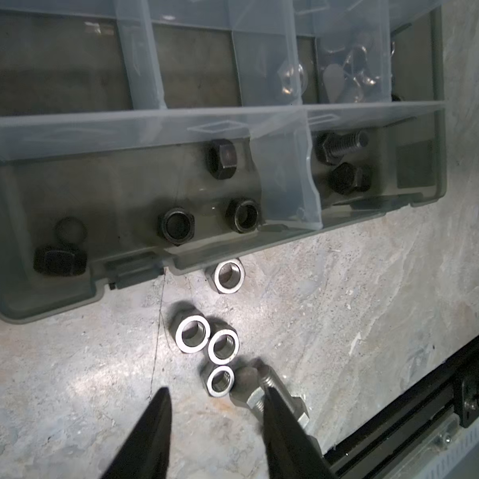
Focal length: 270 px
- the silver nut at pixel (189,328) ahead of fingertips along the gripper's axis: 78 millimeters
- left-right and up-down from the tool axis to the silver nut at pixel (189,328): 17 millimeters left, 40 millimeters down
